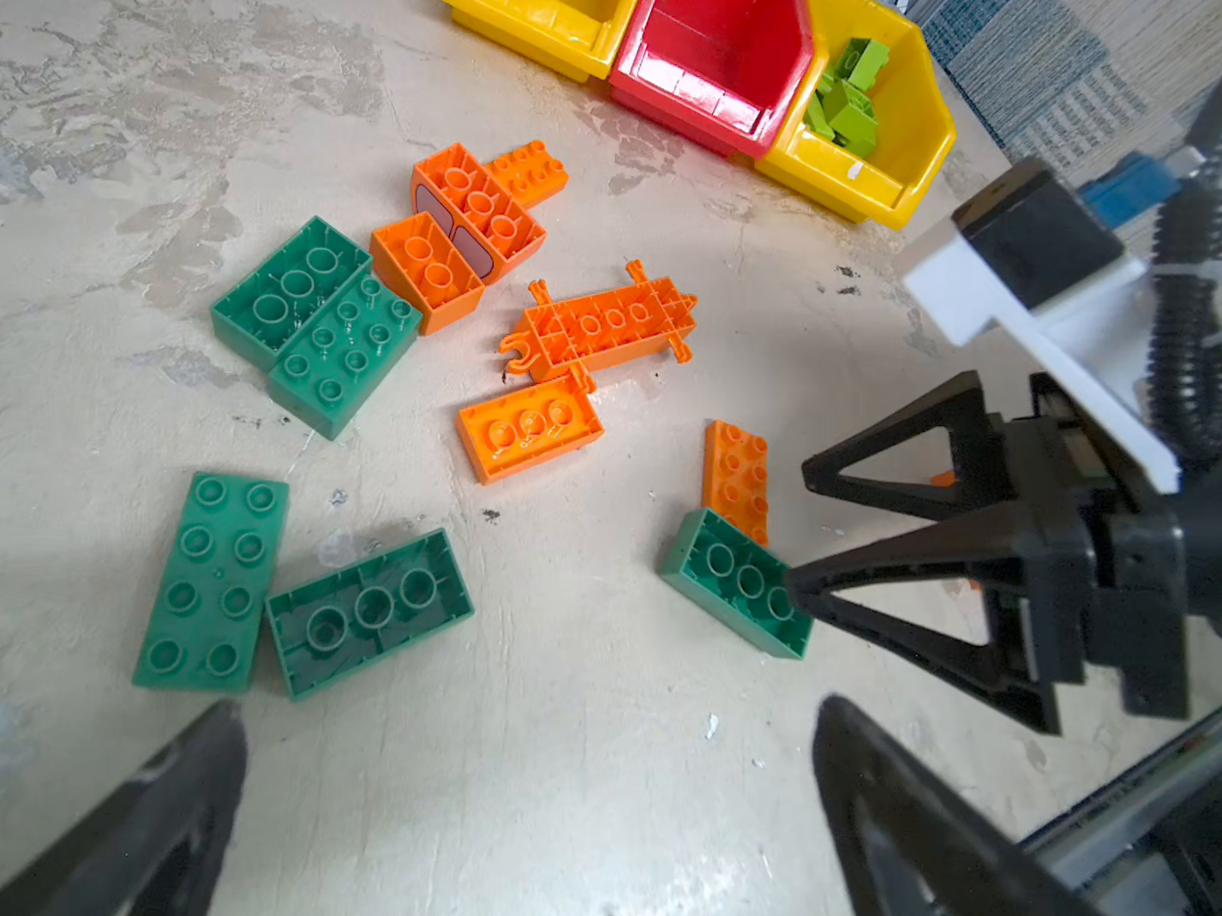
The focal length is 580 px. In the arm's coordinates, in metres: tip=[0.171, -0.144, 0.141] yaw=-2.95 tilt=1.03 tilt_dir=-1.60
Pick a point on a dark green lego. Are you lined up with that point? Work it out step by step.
Dark green lego: pixel (197, 652)
Going straight down, the gripper lands at: (393, 741)
Offset right in the picture ≈ -0.065 m
Offset up in the picture ≈ 0.023 m
Picture right, in the arm's axes = (cos(yaw), sin(yaw)) = (cos(-2.95), sin(-2.95)) = (-0.982, -0.190)
Picture up, in the arm's axes = (-sin(yaw), cos(yaw)) = (0.190, -0.982)
Move = offset right * picture right + offset up * picture up = -0.065 * (-0.982, -0.190) + 0.023 * (0.190, -0.982) = (0.068, -0.010) m
Goal = tip + move = (0.171, -0.144) + (0.068, -0.010) = (0.239, -0.154) m
Length of the move = sqrt(0.068^2 + (-0.010)^2) = 0.069 m
Lined up (within 0.02 m)? 0.069 >= 0.02, so no
